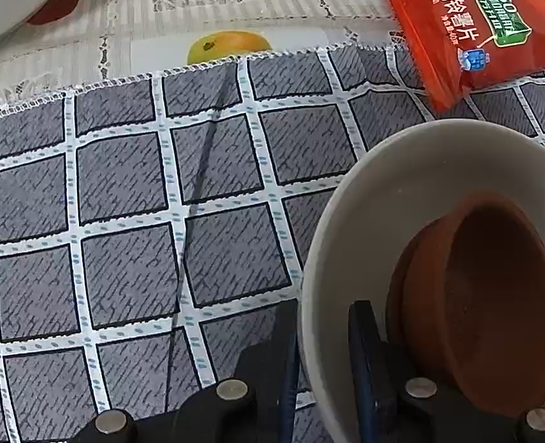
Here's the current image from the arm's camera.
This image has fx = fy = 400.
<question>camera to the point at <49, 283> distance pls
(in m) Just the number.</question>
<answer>0.134</answer>
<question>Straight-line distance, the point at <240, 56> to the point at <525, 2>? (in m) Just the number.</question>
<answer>0.155</answer>
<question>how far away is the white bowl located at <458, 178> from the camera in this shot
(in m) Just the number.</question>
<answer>0.122</answer>
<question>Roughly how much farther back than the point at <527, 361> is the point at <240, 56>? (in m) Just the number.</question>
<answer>0.064</answer>
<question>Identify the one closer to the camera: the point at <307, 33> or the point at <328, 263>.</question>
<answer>point at <328, 263></answer>
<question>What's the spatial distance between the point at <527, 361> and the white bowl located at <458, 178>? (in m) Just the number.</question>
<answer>0.068</answer>
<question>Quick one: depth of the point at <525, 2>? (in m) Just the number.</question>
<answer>0.156</answer>
